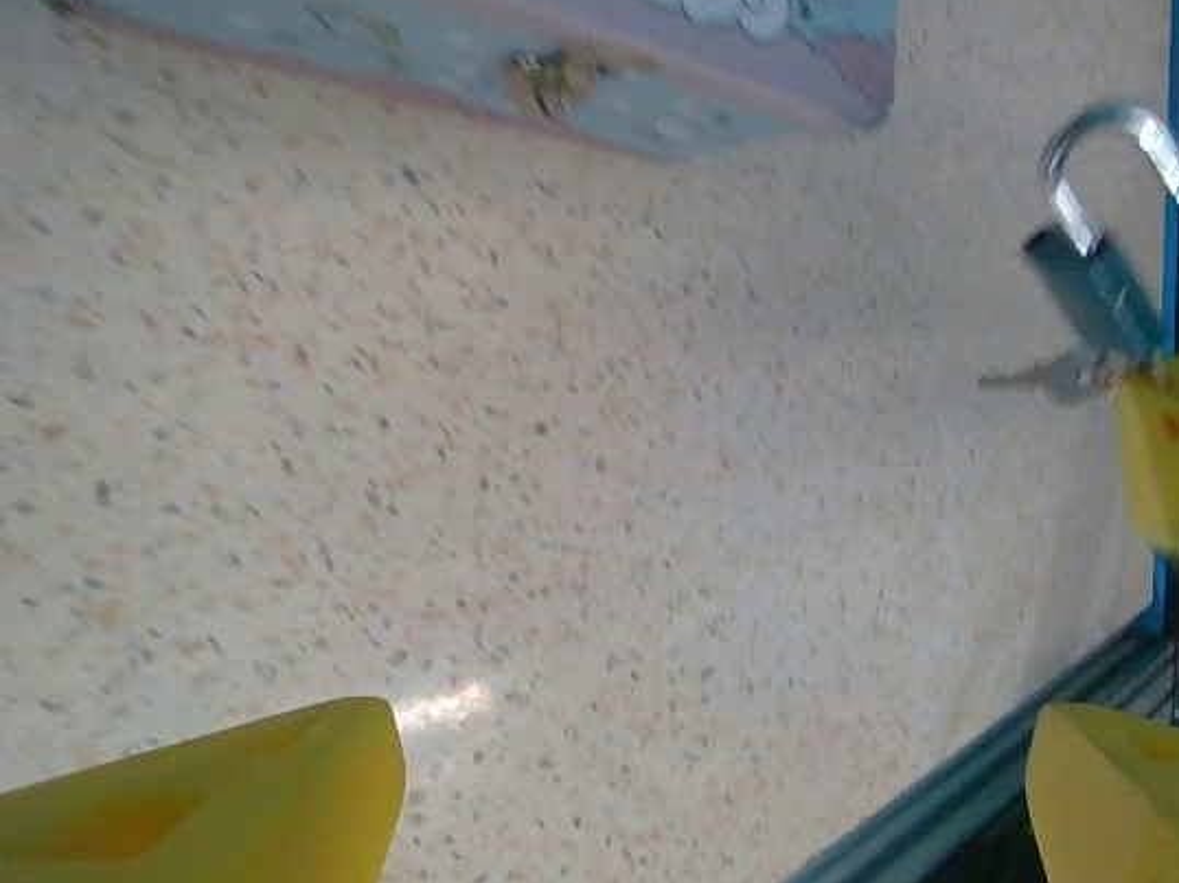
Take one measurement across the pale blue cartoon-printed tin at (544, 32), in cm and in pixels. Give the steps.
Physical span ≈ 16.5 cm
Endpoints: (161, 32), (893, 32)
Span in pixels = 893 − 161 = 732 px
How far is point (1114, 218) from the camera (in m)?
0.538
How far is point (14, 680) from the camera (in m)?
0.159
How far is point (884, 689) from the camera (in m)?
0.377
